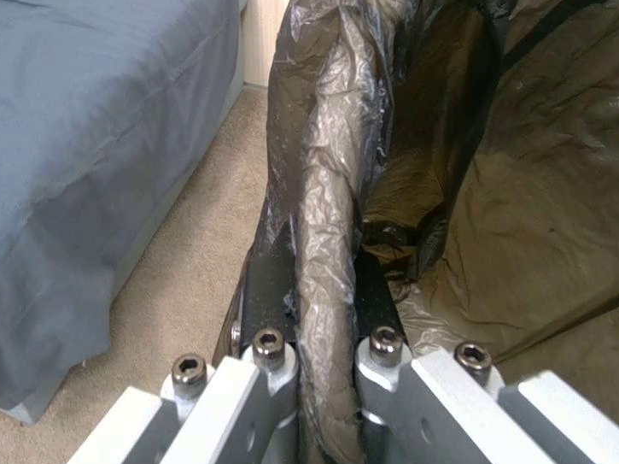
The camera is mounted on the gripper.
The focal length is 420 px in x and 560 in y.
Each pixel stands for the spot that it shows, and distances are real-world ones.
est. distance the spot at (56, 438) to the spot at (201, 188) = 450 millimetres
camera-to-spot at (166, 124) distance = 643 millimetres
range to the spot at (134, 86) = 544 millimetres
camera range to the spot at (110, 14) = 615 millimetres
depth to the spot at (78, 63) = 530 millimetres
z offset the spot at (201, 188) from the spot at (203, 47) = 165 millimetres
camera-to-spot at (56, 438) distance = 565 millimetres
